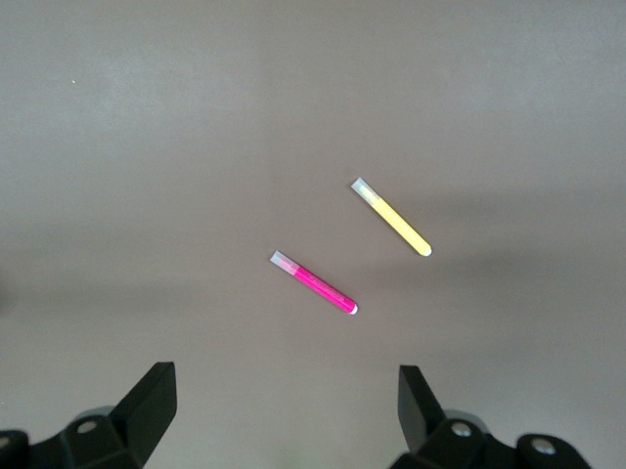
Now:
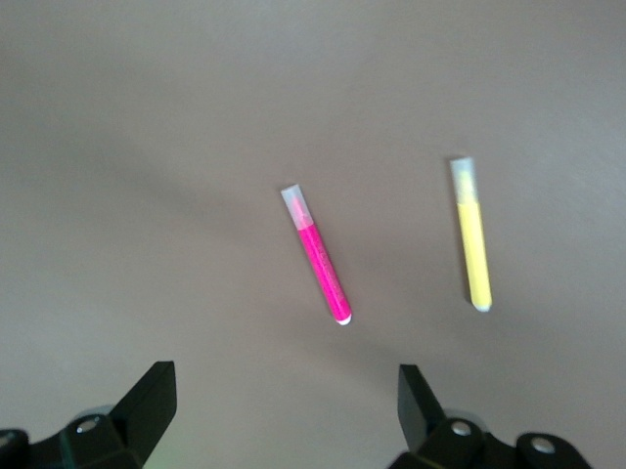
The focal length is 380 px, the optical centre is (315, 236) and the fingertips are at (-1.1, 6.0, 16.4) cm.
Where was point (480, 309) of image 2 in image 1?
[427, 254]
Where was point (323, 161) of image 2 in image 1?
[282, 229]
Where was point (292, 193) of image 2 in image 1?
[277, 257]
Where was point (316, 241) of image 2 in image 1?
[307, 275]
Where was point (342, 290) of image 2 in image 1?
[341, 293]
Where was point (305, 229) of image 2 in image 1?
[296, 272]
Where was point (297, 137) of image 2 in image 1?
[259, 225]
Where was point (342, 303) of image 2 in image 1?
[346, 301]
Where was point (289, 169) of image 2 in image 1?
[266, 244]
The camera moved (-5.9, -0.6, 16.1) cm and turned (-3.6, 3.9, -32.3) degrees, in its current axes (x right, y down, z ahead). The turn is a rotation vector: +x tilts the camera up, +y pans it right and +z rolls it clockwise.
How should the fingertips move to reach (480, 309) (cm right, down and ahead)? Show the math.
In image 1: (427, 254)
Lens distortion: small
With the camera's turn undone = (427, 254) rotated by (3.6, -3.9, 32.3) degrees = (380, 280)
Shift in x = 380 - 480 = -100 px
Pixels from centre = 380 - 315 = 65 px
Depth = (focal length * move right - pixels from centre * move ahead) / shift = (380 * (-5.9) - 65 * 16.1) / (-100) = (-2242 - 1046.5) / (-100) = -3288.5 / (-100) = 32.9 cm
Right of the camera = (x - centre x) * depth / focal length = (480 - 315) * 32.9 / 380 = 14.3 cm
Down from the camera = (y - centre y) * depth / focal length = (309 - 236) * 32.9 / 380 = 6.3 cm
Offset = (right, down, depth) - fingertips = (14.3, 6.3, 32.9) - (-1.1, 6.0, 16.4) = (15.4, 0.3, 16.5) cm
Between the fingers? no
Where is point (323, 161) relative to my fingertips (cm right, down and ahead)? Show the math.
In image 1: (282, 229)
Lens distortion: small
With the camera's turn undone = (282, 229) rotated by (3.6, -3.9, 32.3) degrees = (272, 182)
Shift in x = 272 - 323 = -51 px
Pixels from centre = 272 - 315 = -43 px
Depth = (focal length * move right - pixels from centre * move ahead) / shift = (380 * (-5.9) - (-43) * 16.1) / (-51) = (-2242 - (-692.3)) / (-51) = -1549.7 / (-51) = 30.4 cm
Right of the camera = (x - centre x) * depth / focal length = (323 - 315) * 30.4 / 380 = 0.6 cm
Down from the camera = (y - centre y) * depth / focal length = (161 - 236) * 30.4 / 380 = -6.0 cm
Offset = (right, down, depth) - fingertips = (0.6, -6.0, 30.4) - (-1.1, 6.0, 16.4) = (1.7, -12.0, 14.0) cm
Between the fingers? no
